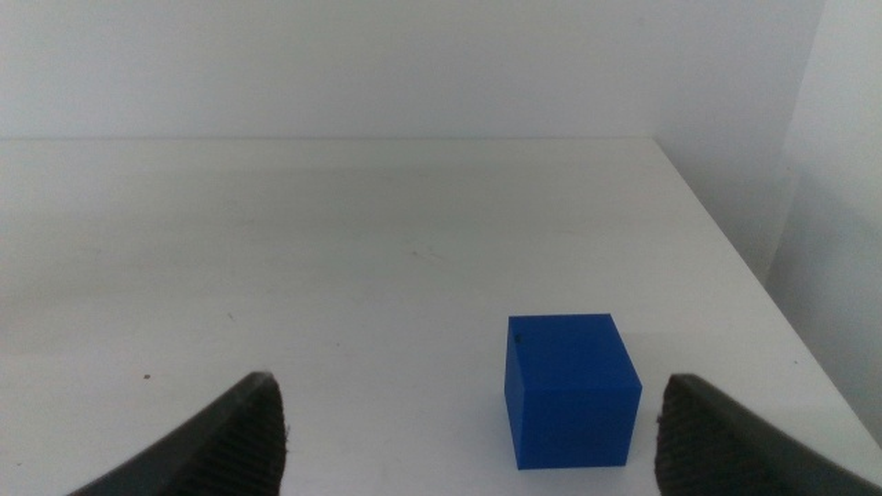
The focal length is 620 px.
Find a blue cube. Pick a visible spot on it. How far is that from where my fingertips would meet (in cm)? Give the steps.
Where the fingertips would meet: at (470, 419), depth ≈ 11.9 cm
Blue cube: at (573, 387), depth ≈ 25.6 cm
Ahead = object depth - fingertip depth = 25.6 - 11.9 = 13.7 cm
Right of the fingertips ≈ 5.1 cm
Down from the fingertips ≈ 2.4 cm
Total distance = √(ahead² + right² + down²) = √(13.7² + 5.1² + 2.4²) = 14.8 cm
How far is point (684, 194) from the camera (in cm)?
51.8
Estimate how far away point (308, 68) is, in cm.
60.3
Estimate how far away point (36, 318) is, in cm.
38.5
